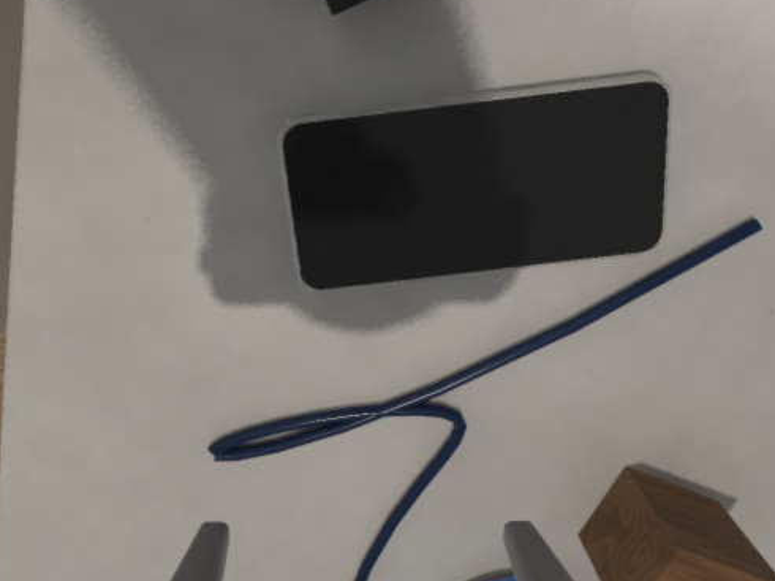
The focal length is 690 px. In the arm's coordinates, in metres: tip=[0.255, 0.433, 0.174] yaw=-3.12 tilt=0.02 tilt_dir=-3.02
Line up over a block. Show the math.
Block: pixel (676, 556)
Where the gripper would land: (343, 305)
Offset right in the picture ~ 0.127 m
Offset up in the picture ~ -0.084 m
Picture right, in the arm's axes = (cos(yaw), sin(yaw)) = (cos(-3.12), sin(-3.12)) = (-1.000, -0.022)
Picture up, in the arm's axes = (-sin(yaw), cos(yaw)) = (0.022, -1.000)
Move = offset right * picture right + offset up * picture up = 0.127 * (-1.000, -0.022) + (-0.084) * (0.022, -1.000) = (-0.129, 0.081) m
Target = tip + move = (0.255, 0.433) + (-0.129, 0.081) = (0.126, 0.514) m
Length of the move = sqrt((-0.129)**2 + 0.081**2) = 0.152 m
Already lined up (within 0.02 m)? 0.152 >= 0.02, so no
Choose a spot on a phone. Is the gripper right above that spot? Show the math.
Phone: pixel (478, 182)
Where the gripper would land: (343, 305)
Offset right in the picture ~ 0.049 m
Offset up in the picture ~ 0.054 m
Picture right, in the arm's axes = (cos(yaw), sin(yaw)) = (cos(-3.12), sin(-3.12)) = (-1.000, -0.022)
Picture up, in the arm's axes = (-sin(yaw), cos(yaw)) = (0.022, -1.000)
Move = offset right * picture right + offset up * picture up = 0.049 * (-1.000, -0.022) + 0.054 * (0.022, -1.000) = (-0.048, -0.055) m
Target = tip + move = (0.255, 0.433) + (-0.048, -0.055) = (0.207, 0.378) m
Length of the move = sqrt((-0.048)**2 + (-0.055)**2) = 0.073 m
Lined up (within 0.02 m)? 0.073 >= 0.02, so no
